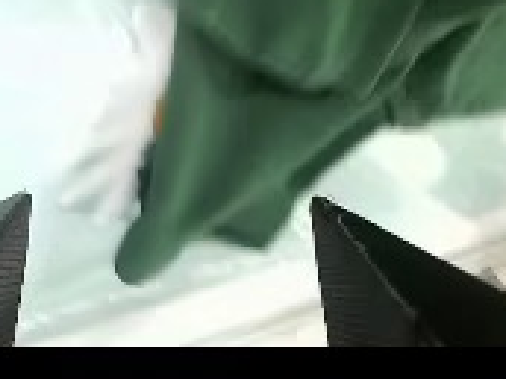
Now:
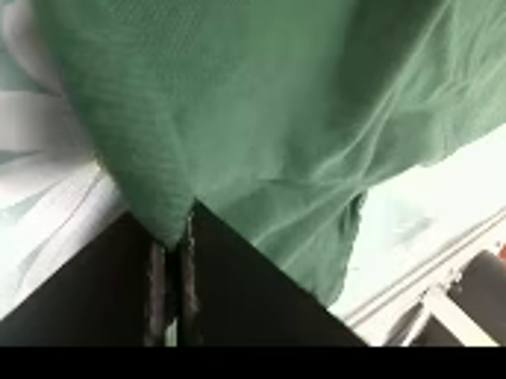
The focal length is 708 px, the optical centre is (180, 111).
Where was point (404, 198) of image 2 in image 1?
[455, 164]
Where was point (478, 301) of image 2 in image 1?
out of view
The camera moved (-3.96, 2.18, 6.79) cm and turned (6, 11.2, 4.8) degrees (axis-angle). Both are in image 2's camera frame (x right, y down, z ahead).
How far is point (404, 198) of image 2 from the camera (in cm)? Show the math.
Match in image 1: (455, 164)
Lens distortion: small
With the camera's turn undone = (455, 164) rotated by (-6, -11.2, -4.8) degrees = (314, 218)
Shift in x = 314 − 404 = -90 px
Pixels from centre = 314 − 180 = 134 px
Depth = (focal length × move right − pixels from centre × move ahead) ÷ shift = (708 × (-3.96) − 134 × 6.79) ÷ (-90) = (-2803.68 − 909.86) ÷ (-90) = -3713.54 ÷ (-90) = 41.3 cm
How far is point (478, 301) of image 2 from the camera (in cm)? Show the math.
Match in image 1: out of view, so can't triangulate
Estimated depth ≈ 63.1 cm
